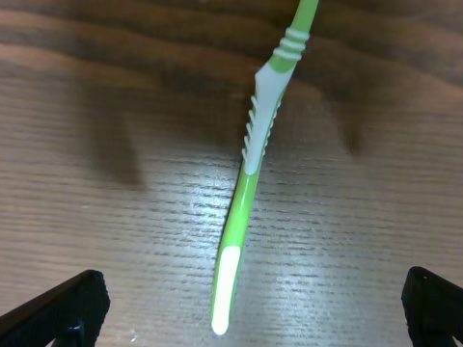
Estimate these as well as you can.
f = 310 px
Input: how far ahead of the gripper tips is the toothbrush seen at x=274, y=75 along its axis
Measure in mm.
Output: The toothbrush seen at x=274, y=75: 36 millimetres.
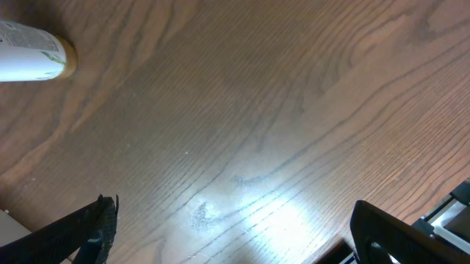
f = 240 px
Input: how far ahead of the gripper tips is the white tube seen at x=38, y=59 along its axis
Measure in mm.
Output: The white tube seen at x=38, y=59: 135 millimetres.
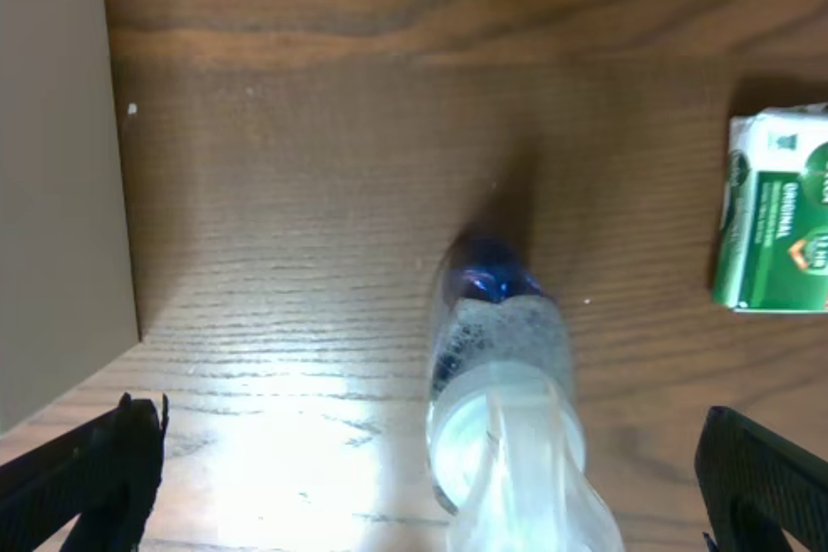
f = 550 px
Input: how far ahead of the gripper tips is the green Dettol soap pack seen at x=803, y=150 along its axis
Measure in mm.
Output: The green Dettol soap pack seen at x=803, y=150: 150 millimetres.
